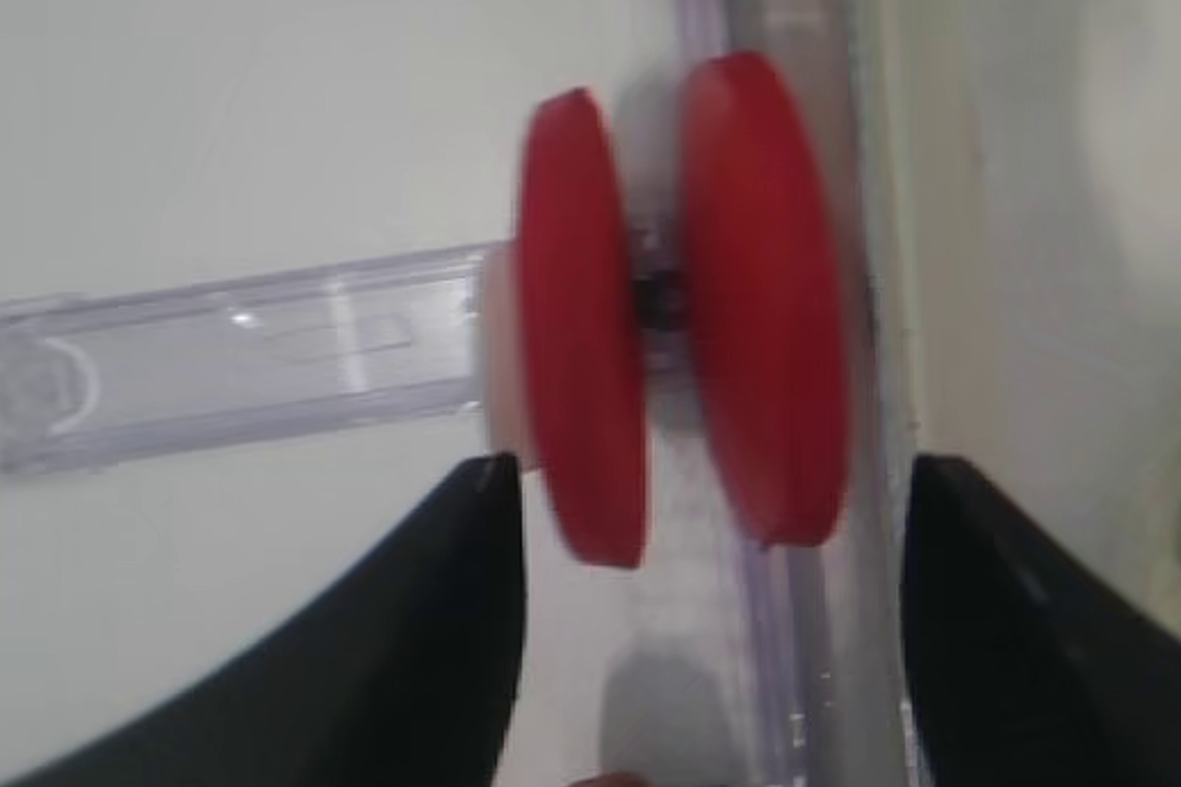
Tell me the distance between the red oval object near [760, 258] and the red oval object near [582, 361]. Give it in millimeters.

29mm

